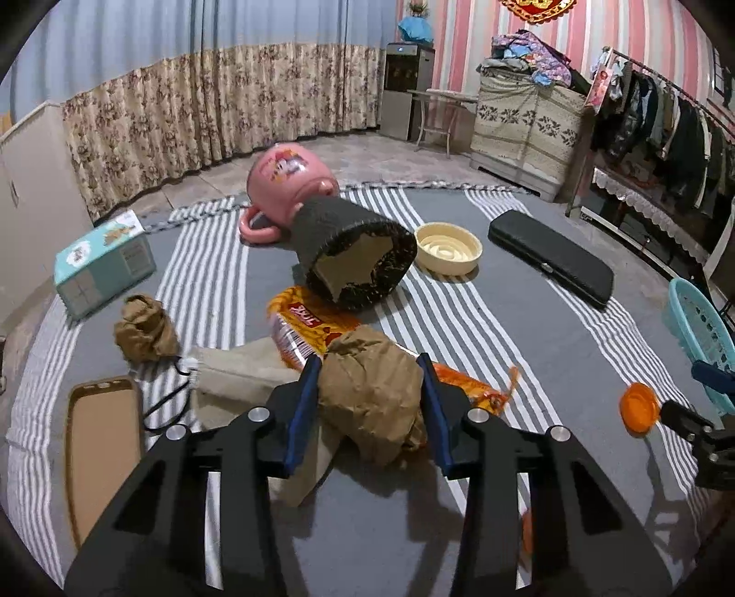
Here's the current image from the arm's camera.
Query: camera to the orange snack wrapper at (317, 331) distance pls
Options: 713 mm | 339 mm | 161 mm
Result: 161 mm
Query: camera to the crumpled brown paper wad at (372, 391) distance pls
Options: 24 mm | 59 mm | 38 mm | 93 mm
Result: 93 mm
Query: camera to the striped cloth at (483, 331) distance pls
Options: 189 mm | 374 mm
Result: 189 mm
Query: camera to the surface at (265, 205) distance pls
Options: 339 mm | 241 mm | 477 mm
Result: 241 mm
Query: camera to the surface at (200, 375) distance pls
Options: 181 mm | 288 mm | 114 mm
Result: 114 mm
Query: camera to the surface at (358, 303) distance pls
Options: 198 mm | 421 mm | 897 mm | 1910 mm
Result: 198 mm
